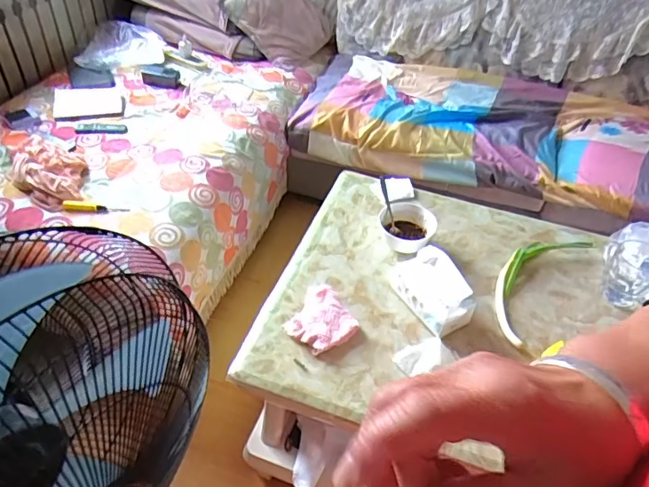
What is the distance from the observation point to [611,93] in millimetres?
1798

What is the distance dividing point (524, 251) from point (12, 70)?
169.4 centimetres

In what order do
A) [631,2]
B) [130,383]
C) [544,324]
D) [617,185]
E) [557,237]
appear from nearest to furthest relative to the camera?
[130,383], [544,324], [557,237], [617,185], [631,2]

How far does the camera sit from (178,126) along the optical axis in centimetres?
157.4

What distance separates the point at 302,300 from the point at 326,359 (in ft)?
0.47

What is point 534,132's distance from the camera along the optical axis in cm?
162.2

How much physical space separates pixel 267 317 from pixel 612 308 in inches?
28.75

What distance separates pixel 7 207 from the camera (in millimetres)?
1260

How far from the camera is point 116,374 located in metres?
0.46

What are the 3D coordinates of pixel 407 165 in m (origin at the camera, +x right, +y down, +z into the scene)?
(0.276, -0.257, 1.658)

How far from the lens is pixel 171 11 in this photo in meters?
1.95

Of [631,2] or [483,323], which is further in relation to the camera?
[631,2]

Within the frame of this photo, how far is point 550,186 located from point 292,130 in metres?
0.85

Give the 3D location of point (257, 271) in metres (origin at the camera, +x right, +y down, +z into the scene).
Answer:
(-0.236, 0.099, 1.770)

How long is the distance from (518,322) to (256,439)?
644 mm

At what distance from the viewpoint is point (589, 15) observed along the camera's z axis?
5.709ft

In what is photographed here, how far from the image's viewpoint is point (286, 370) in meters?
0.91

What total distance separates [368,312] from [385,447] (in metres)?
0.84

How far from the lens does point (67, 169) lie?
132.8 centimetres

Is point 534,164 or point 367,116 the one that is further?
point 367,116

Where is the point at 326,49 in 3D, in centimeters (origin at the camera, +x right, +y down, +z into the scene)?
(0.7, -79.7, 205.8)

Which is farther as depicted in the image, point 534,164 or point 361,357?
point 534,164

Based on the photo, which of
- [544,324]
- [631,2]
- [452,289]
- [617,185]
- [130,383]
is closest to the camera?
[130,383]
